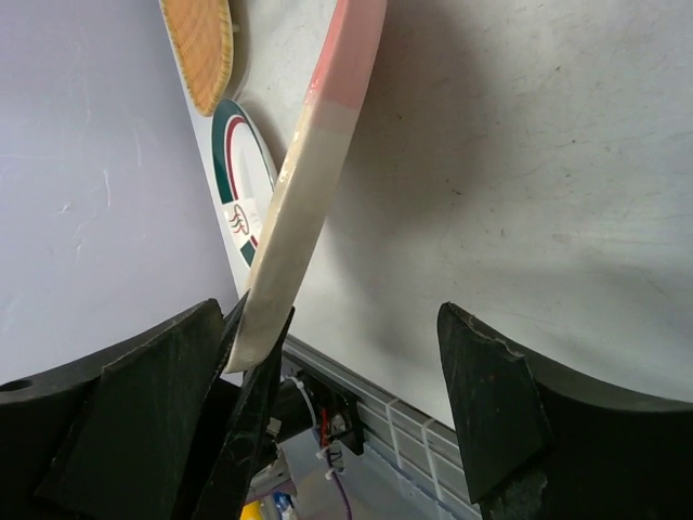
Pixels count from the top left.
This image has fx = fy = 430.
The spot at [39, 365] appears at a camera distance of 629 millimetres.
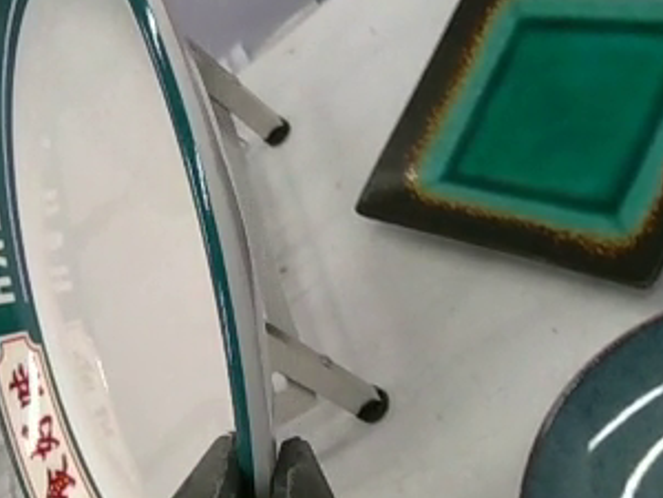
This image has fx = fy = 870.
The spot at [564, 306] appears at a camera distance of 492 millimetres.
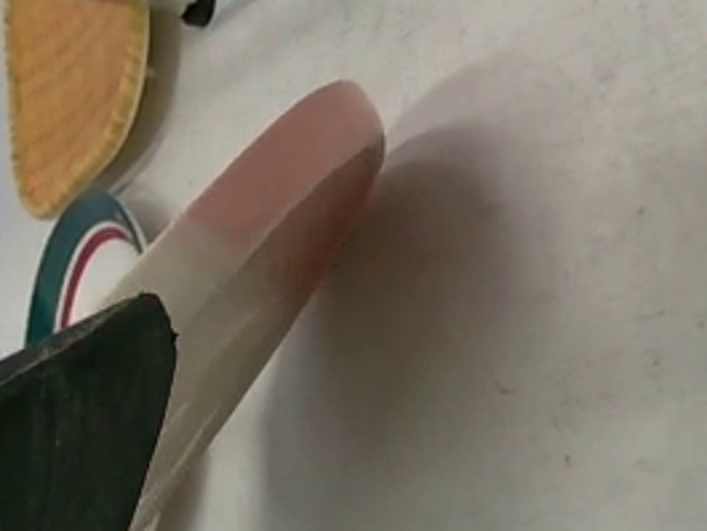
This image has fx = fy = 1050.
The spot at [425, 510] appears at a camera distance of 341 millimetres.
